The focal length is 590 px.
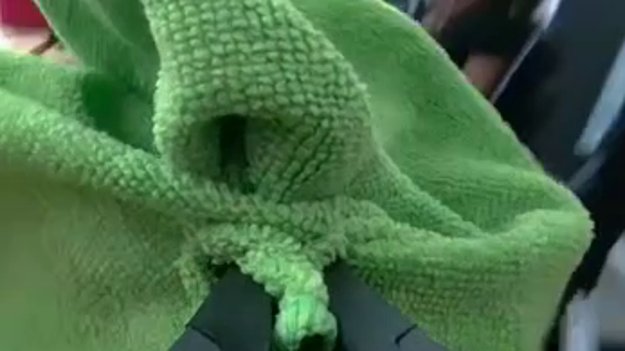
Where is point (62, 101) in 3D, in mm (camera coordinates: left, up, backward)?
(56, 17, -124)

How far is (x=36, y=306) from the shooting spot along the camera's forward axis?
118mm

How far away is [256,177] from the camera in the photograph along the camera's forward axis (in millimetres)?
101

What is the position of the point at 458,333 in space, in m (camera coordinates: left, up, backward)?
(-0.027, -0.030, -0.114)

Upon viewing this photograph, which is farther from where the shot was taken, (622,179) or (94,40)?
(622,179)

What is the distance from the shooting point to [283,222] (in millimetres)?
99

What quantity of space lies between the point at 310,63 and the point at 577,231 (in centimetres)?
7.2

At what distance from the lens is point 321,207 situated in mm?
102

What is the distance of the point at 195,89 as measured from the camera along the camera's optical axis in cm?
9.3

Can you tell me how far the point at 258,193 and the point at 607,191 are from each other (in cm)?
60.6

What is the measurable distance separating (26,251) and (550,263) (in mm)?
107

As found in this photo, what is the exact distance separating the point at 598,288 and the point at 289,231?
0.725 meters

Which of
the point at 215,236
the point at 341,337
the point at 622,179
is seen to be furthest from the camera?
the point at 622,179

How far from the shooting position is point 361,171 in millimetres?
107

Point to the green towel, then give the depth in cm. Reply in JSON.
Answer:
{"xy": [299, 301], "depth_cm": 8.4}

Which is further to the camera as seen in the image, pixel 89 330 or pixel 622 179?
pixel 622 179

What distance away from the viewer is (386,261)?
0.105m

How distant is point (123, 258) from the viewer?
0.107 metres
